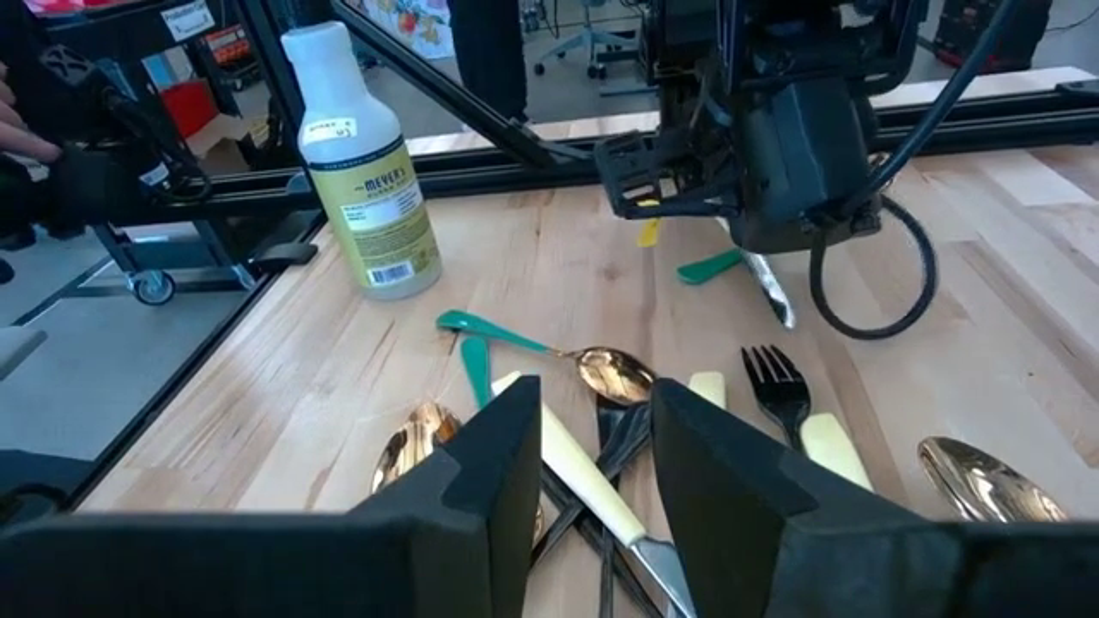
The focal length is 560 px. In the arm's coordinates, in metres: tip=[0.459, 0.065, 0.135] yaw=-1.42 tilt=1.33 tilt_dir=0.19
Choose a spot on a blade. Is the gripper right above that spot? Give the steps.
Blade: pixel (777, 296)
Going straight down, the gripper lands: below the picture
Gap right in the picture: about 0.113 m
Gap up in the picture: about 0.217 m
Picture right, in the arm's axes = (cos(yaw), sin(yaw)) = (cos(-1.42), sin(-1.42)) = (0.150, -0.989)
Picture up, in the arm's axes = (-sin(yaw), cos(yaw)) = (0.989, 0.150)
Move = gap right * picture right + gap up * picture up = 0.113 * (0.150, -0.989) + 0.217 * (0.989, 0.150) = (0.232, -0.079) m
Goal = tip + move = (0.459, 0.065) + (0.232, -0.079) = (0.691, -0.014) m
Distance to move = sqrt(0.232^2 + (-0.079)^2) = 0.245 m
Lined up (within 0.02 m)? 0.245 >= 0.02, so no
